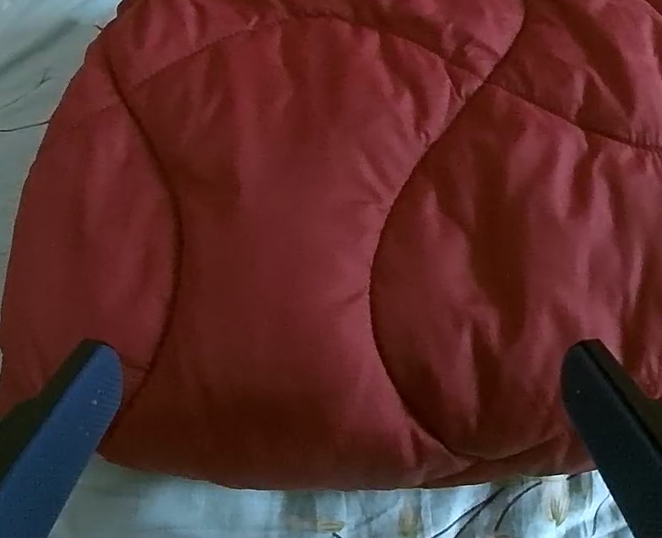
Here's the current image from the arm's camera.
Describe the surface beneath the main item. Pale sheet with a plant-like print
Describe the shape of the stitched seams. Long, wavy curves
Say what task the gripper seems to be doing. Handling or folding a quilted fabric item
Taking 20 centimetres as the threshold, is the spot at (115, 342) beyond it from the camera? no
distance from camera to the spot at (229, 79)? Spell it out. eighteen centimetres
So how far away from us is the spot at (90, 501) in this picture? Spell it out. twenty centimetres
